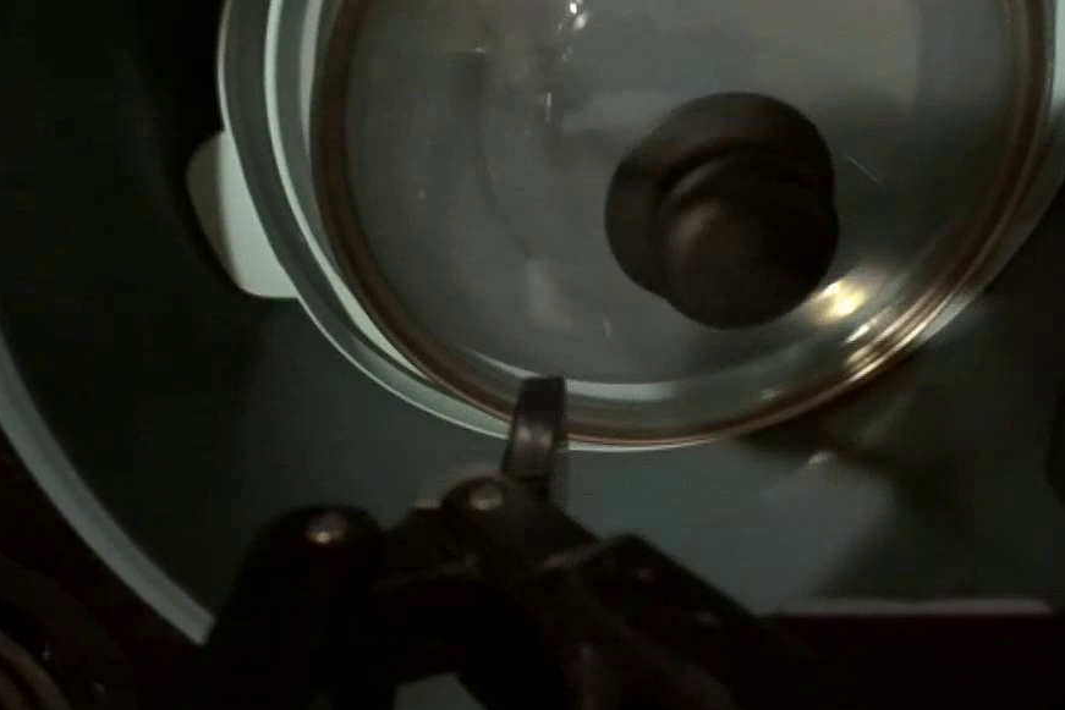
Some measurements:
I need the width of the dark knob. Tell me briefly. Somewhere near 5.1 centimeters.
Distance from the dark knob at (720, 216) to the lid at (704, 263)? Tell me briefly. About 1.1 centimeters, straight-line.
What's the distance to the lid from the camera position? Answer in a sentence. It's roughly 18.8 centimeters from the lens.
